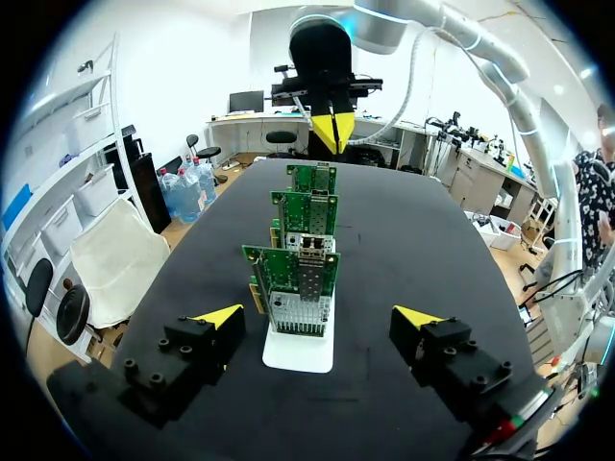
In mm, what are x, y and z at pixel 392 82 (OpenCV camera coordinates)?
(1065, -2152, 2095)

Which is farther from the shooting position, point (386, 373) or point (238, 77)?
point (238, 77)

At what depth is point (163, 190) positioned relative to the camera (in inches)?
56.89

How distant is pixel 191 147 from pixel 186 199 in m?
1.054

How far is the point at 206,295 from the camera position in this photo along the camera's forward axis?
0.257m

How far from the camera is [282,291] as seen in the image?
151 millimetres

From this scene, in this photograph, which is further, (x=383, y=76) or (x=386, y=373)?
(x=383, y=76)

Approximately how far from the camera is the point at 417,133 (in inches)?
89.88

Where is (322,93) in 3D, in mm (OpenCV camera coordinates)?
(7, -167, 197)

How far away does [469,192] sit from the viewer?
4.885 feet

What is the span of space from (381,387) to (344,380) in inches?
1.78

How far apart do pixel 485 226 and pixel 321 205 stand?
6.672 feet

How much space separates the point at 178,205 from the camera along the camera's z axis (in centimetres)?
152.6

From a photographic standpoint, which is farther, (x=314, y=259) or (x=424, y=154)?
(x=424, y=154)

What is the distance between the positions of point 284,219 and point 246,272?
0.475 ft

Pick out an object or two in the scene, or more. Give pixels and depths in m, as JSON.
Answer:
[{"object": "silver metal port cage", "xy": [308, 282], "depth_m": 0.128}]

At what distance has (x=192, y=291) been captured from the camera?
0.258 metres

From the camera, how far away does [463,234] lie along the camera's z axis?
403 mm
